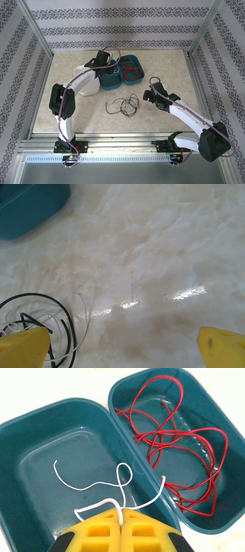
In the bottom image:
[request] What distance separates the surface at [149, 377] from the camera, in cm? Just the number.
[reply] 24.3
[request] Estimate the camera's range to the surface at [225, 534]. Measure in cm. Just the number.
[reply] 25.0
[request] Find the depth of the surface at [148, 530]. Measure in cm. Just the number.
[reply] 7.2
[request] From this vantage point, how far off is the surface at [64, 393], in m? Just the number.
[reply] 0.275
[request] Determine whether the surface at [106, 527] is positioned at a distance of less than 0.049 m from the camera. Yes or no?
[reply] No.
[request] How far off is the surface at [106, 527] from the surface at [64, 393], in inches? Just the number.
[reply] 10.8
